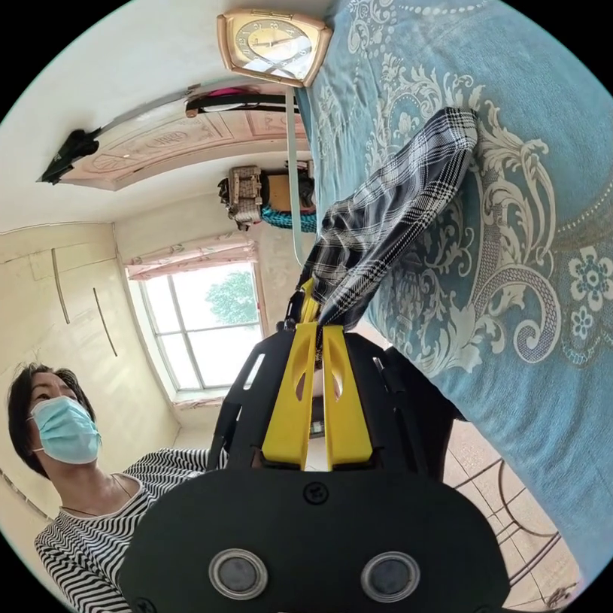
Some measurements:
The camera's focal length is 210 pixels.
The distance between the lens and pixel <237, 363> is 417.2 cm.
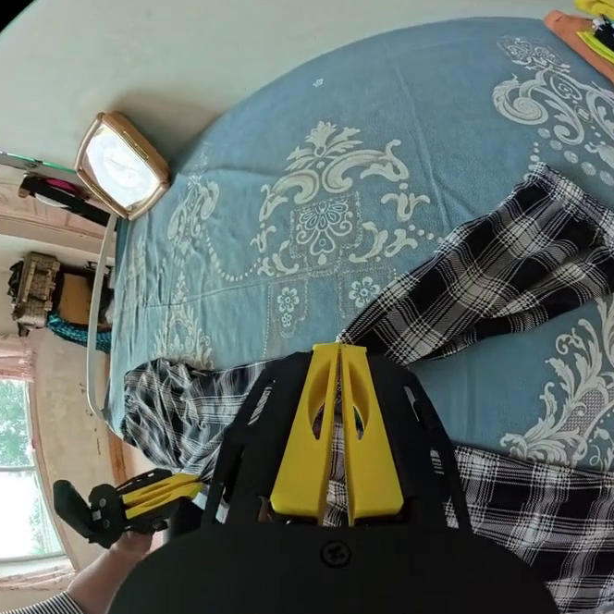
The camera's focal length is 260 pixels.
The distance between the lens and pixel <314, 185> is 45.5 cm.
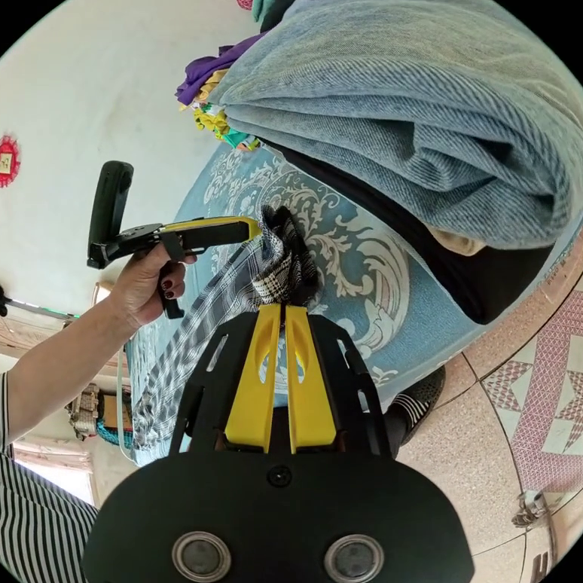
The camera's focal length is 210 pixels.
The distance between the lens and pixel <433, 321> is 17.9 cm.
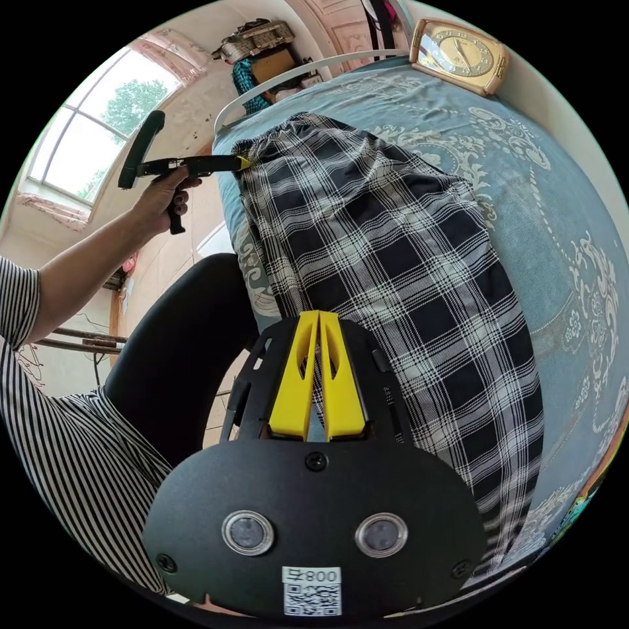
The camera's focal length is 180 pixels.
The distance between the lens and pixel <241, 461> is 4.2 cm.
